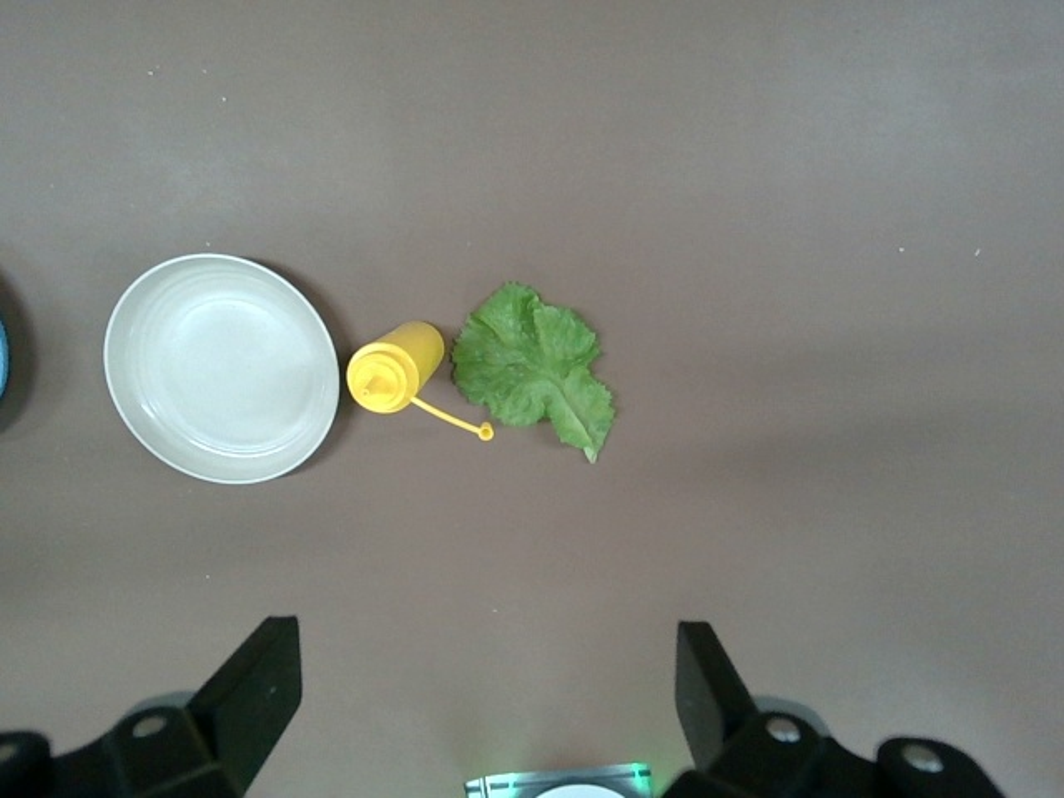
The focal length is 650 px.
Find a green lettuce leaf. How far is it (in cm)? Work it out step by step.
Position in the image: (522, 353)
Edges: (462, 328), (612, 403)
Apparent size = sqrt((612 - 462)^2 + (403 - 328)^2) = 168 px
Physical size: about 14.4 cm
Distance from the camera = focal length * physical size / apparent size = 650 * 14.4 / 168 = 55.7 cm
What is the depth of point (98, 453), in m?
0.58
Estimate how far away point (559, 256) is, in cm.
53.7
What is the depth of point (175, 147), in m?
0.52
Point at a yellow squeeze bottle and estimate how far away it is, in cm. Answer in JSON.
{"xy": [393, 366], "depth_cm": 41.1}
